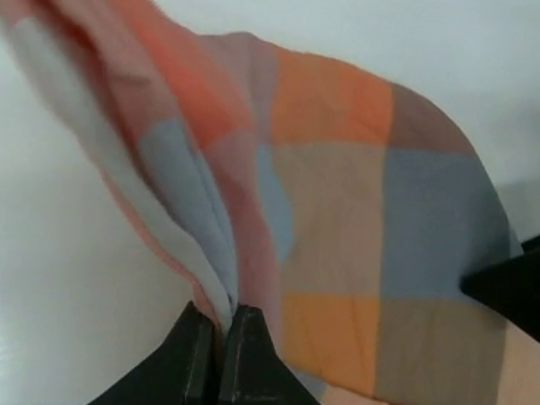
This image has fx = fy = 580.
[request] Give me the depth of point [349, 323]. Report lengths in millimeters. A rough figure will do. Leave out the unit.
[reply] 374
[request] What's the range from the camera to point [470, 305], in millimeters? A rough figure will do. Leave out the unit.
[reply] 413
[request] Can you tell how far point [279, 63] is from the camera, in millimeters? A rough figure will do. Leave out the unit.
[reply] 379
